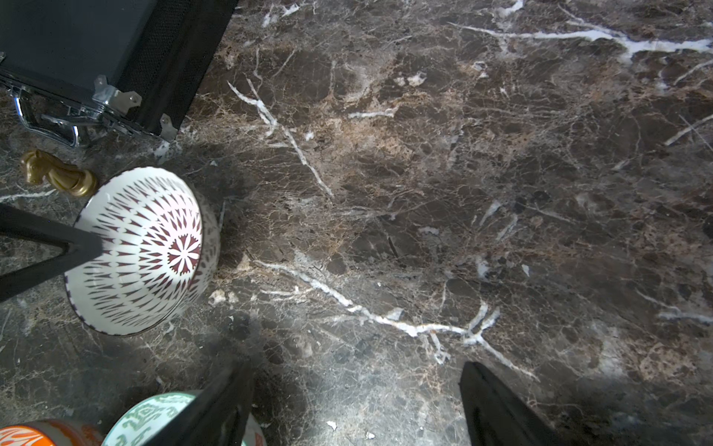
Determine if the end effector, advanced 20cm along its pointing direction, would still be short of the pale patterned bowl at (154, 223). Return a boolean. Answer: False
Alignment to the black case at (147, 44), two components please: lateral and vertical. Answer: Roughly 17.5cm left and 12.4cm up.
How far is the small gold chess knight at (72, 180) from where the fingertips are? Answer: The fingertips are 32.8cm from the small gold chess knight at (72, 180).
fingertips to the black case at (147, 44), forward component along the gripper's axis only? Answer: 18.8cm in the pointing direction.
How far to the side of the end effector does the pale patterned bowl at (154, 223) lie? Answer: 17.3cm left, roughly.
